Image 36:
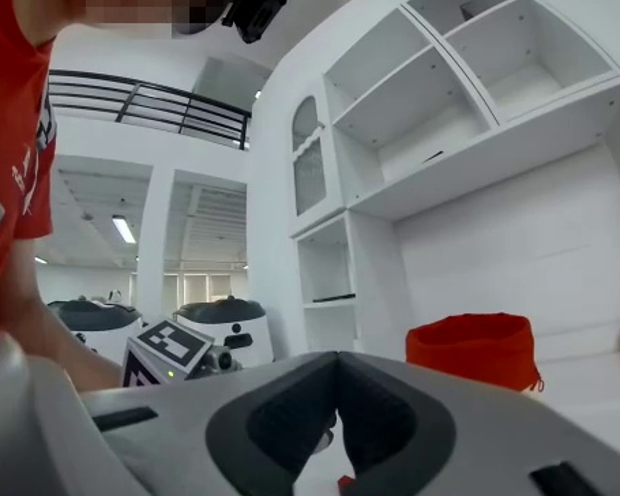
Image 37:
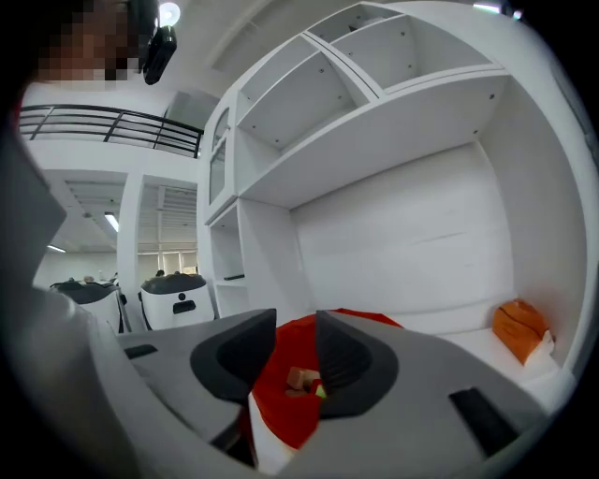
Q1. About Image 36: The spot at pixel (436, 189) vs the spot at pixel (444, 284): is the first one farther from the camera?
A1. No

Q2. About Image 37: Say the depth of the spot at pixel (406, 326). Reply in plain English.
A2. The photo places the spot at pixel (406, 326) at a depth of 11.7 inches.

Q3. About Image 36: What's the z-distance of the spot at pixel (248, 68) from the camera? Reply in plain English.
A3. The photo places the spot at pixel (248, 68) at a depth of 104.8 inches.

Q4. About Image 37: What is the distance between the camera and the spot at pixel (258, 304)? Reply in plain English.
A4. The distance from the camera to the spot at pixel (258, 304) comes out to 13.7 inches.

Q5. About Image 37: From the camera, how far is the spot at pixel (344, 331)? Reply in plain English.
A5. From where the picture was taken, the spot at pixel (344, 331) is about 2.8 inches away.

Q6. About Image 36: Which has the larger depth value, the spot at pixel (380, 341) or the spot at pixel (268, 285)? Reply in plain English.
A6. Between the spot at pixel (380, 341) and the spot at pixel (268, 285), the greater distance from the camera belongs to the spot at pixel (268, 285).

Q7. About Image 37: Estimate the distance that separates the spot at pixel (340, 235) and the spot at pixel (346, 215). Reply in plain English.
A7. Taking depth into account, the spot at pixel (340, 235) and the spot at pixel (346, 215) are 2.5 inches apart.

